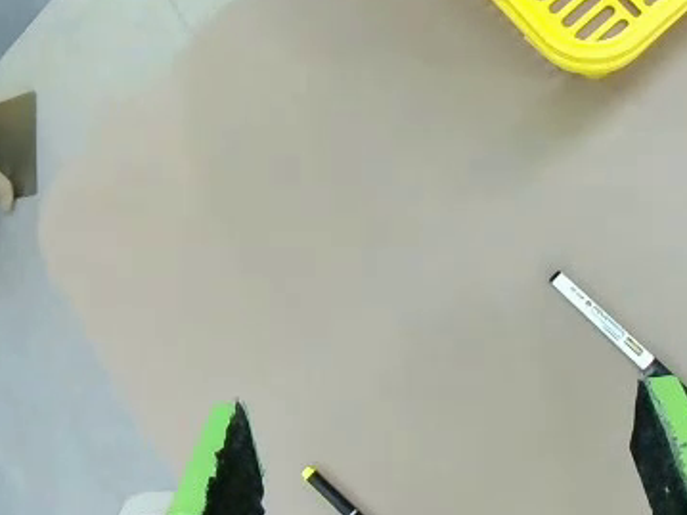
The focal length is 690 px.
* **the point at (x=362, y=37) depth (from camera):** 49.7 centimeters.
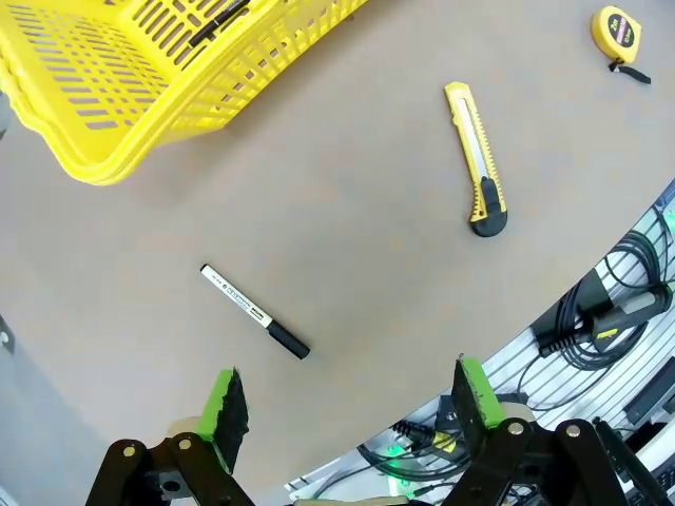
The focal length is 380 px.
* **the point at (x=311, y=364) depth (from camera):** 38.8 centimeters.
